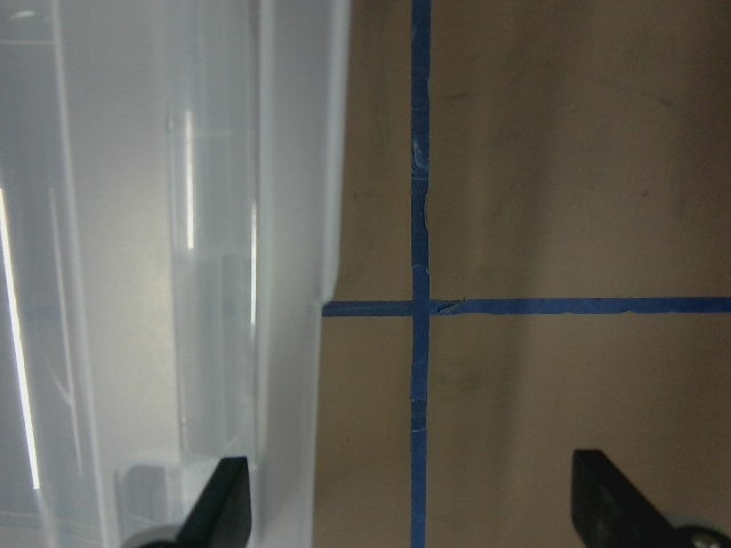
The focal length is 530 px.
What's the depth to pixel x=337, y=531? [millimetres] Tell me briefly.
=> Depth: 370 millimetres.
What's the camera's distance to pixel x=5, y=24? [millimetres] Tell me briefly.
=> Around 280 millimetres.
Depth estimate for pixel x=43, y=24, please. [millimetres] Tell me briefly.
=> I'd say 280 millimetres.
What distance separates pixel x=456, y=270 from the camera? [millimetres] Tell me briefly.
=> I'd say 312 millimetres.
Work out whether pixel x=444, y=29 or pixel x=571, y=407 is the more distant one. Tell me briefly.
=> Pixel x=571, y=407, by depth.
distance from pixel x=444, y=29 to pixel x=5, y=24? [millimetres] Tell me briefly.
=> It's about 233 millimetres.
